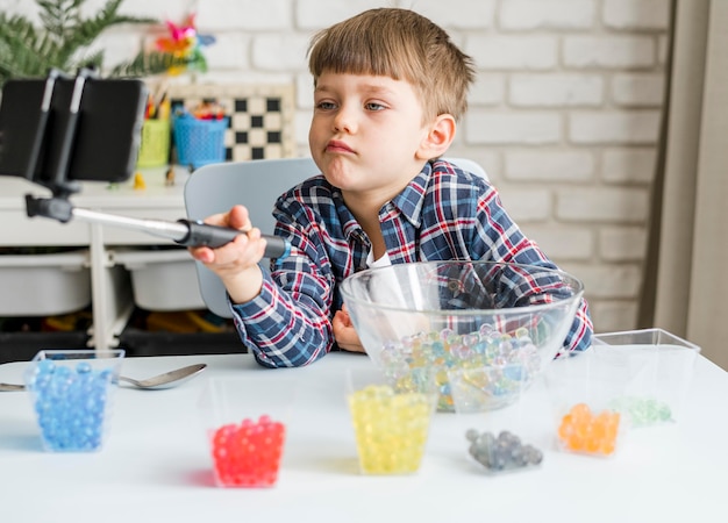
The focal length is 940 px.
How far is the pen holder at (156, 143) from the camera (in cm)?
228.5
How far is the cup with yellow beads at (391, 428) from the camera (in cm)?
78.0
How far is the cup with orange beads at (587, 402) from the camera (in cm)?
85.6
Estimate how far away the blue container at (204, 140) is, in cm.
226.6
